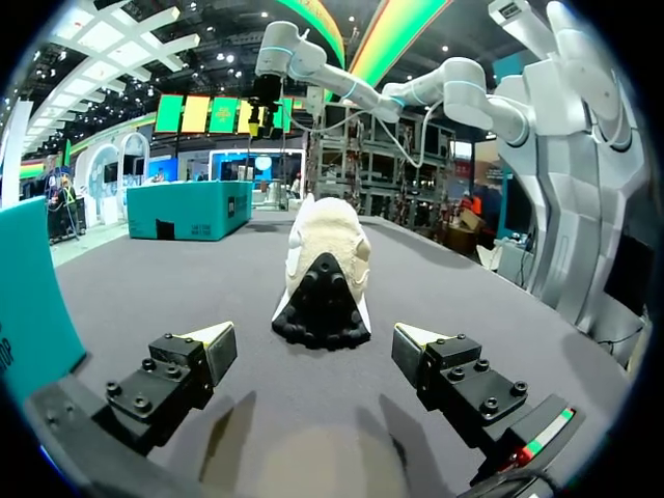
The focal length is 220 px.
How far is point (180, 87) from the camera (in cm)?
386.4
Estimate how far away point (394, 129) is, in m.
2.262
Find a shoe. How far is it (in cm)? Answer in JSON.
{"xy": [322, 311], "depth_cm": 16.7}
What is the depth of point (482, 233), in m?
3.269
